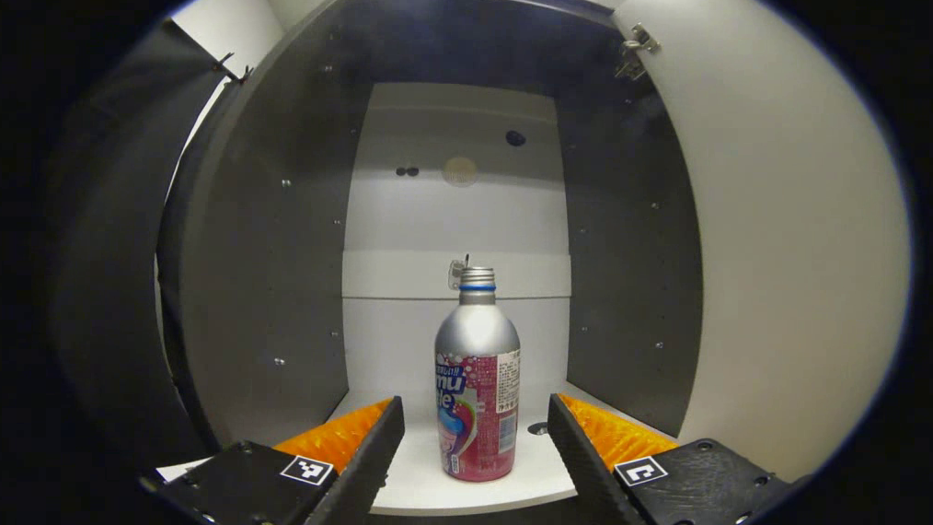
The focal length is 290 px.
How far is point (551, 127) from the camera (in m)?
0.470
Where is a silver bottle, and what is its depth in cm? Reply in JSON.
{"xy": [477, 387], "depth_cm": 18.1}
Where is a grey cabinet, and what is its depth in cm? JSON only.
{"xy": [266, 258], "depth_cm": 17.5}
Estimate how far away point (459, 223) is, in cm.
41.2
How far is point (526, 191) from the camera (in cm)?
44.1
